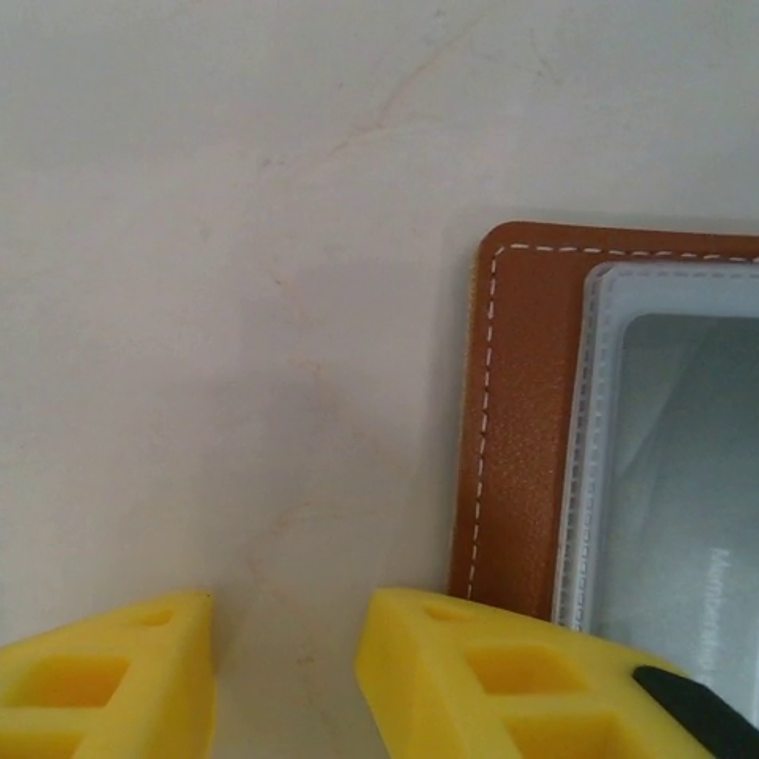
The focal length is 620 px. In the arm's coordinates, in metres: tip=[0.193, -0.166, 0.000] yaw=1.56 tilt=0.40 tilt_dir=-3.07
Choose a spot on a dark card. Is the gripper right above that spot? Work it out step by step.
Dark card: at (720, 476)
Going straight down, the gripper lands at: (303, 610)
Error right in the image: about 0.054 m
Error up in the image: about 0.023 m
Image right, in the arm's axes = (cos(yaw), sin(yaw)) = (cos(1.56), sin(1.56)) = (0.011, 1.000)
Image up, in the arm's axes = (-sin(yaw), cos(yaw)) = (-1.000, 0.011)
Move = error right * image right + error up * image up = 0.054 * (0.011, 1.000) + 0.023 * (-1.000, 0.011) = (-0.022, 0.054) m
Target = tip + move = (0.193, -0.166) + (-0.022, 0.054) = (0.171, -0.112) m
Length of the move = sqrt((-0.022)^2 + 0.054^2) = 0.058 m
Lined up (within 0.02 m)? 0.058 >= 0.02, so no
